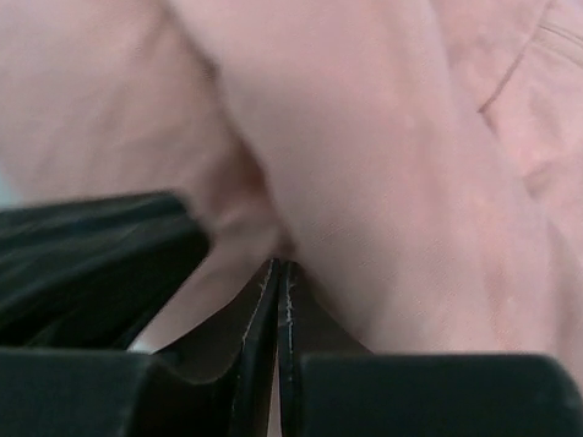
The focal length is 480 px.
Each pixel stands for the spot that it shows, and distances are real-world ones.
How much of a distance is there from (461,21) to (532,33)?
2.9 centimetres

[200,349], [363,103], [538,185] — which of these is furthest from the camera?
[538,185]

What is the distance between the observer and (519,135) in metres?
0.18

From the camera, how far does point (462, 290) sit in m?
0.13

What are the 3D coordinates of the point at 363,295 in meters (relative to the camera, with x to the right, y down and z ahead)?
(0.019, 0.020, 0.124)

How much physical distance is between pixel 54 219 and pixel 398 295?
81 millimetres

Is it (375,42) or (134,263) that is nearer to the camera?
(134,263)

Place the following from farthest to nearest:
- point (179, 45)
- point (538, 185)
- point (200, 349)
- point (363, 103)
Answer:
1. point (538, 185)
2. point (179, 45)
3. point (363, 103)
4. point (200, 349)

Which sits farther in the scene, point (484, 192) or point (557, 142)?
point (557, 142)

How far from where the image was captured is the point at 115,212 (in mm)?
96

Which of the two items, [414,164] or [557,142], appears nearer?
[414,164]

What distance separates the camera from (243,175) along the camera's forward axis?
0.489 feet

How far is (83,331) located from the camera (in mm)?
92

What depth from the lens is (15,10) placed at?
5.79 inches

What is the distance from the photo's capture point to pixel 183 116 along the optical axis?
14.7cm

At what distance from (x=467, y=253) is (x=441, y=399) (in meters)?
0.10

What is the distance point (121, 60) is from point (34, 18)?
0.098ft

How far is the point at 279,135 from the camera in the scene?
0.13 m

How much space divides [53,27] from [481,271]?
5.75 inches

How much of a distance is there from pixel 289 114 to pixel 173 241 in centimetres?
4.7

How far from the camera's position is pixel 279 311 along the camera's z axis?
104mm

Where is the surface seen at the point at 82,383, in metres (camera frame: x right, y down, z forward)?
(-0.015, 0.012, 0.033)

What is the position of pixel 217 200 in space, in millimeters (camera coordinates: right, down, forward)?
(-23, -6, 148)
